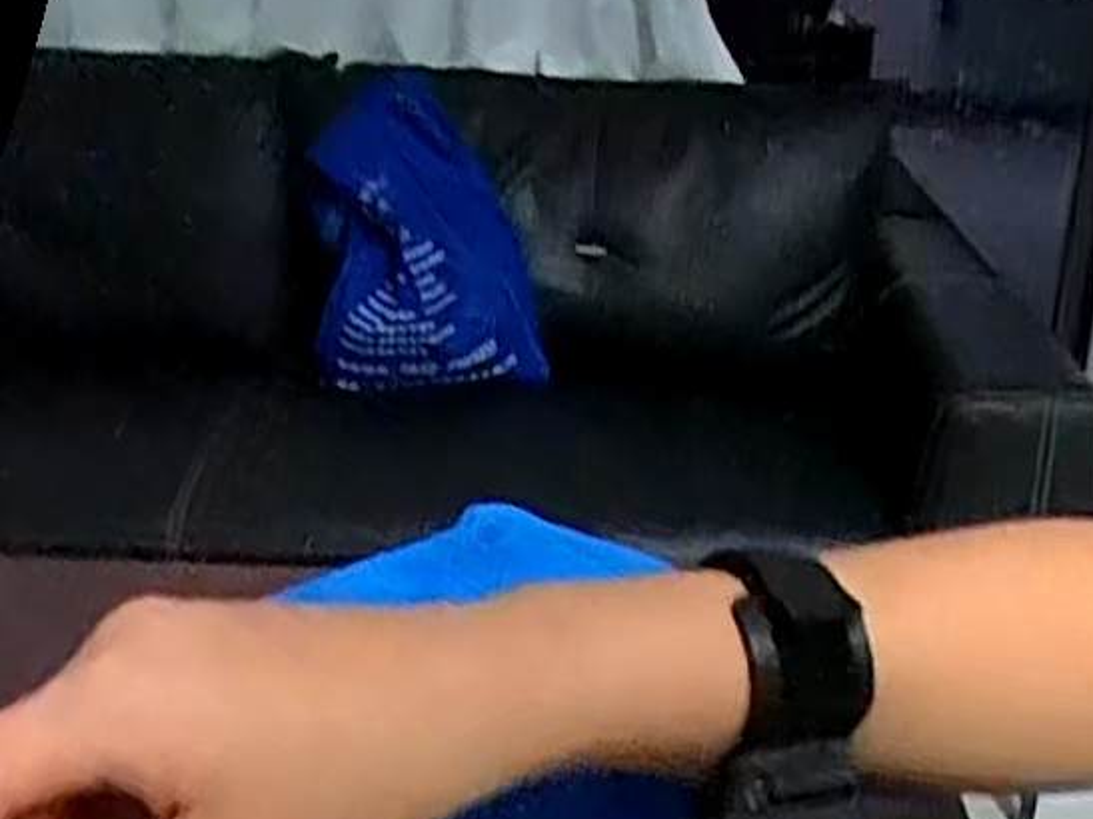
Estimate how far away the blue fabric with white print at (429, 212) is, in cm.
161.2
